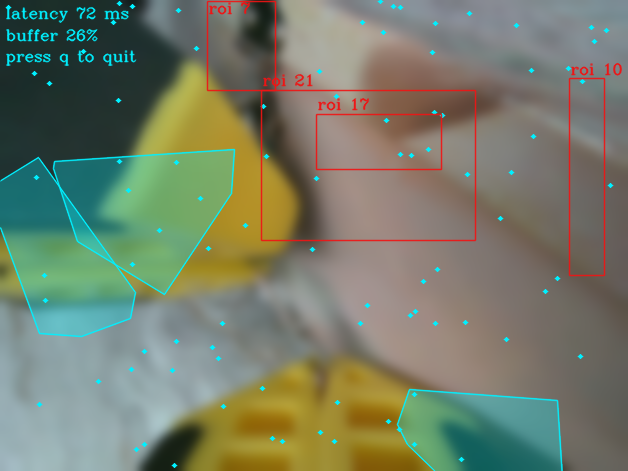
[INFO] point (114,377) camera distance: 22.3 cm
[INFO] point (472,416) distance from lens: 6.9 cm
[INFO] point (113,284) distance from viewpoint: 9.0 cm
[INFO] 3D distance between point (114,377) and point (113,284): 16.6 cm
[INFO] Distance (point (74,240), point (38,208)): 1.6 cm
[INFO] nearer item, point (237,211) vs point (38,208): point (38,208)
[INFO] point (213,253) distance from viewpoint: 7.8 cm
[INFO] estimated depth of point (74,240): 7.0 cm
